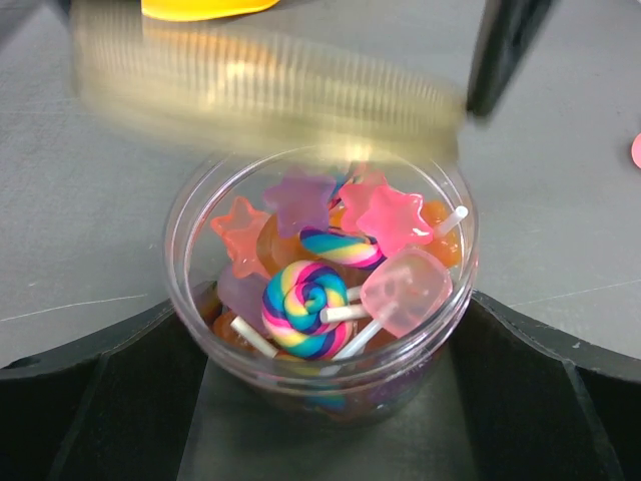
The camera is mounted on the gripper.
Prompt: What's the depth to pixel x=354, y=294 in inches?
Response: It's roughly 4.3 inches from the lens.

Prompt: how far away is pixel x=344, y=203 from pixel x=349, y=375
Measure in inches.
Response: Somewhere around 1.9 inches.

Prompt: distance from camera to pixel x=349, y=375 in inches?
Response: Roughly 3.6 inches.

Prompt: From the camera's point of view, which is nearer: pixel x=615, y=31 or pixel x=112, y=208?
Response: Closer: pixel x=112, y=208

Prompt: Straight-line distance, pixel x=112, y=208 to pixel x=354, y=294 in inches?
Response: Estimated: 5.8 inches.

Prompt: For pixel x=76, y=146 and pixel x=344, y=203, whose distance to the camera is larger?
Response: It's pixel x=76, y=146.

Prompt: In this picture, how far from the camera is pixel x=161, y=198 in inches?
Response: The camera is 7.7 inches from pixel x=161, y=198.

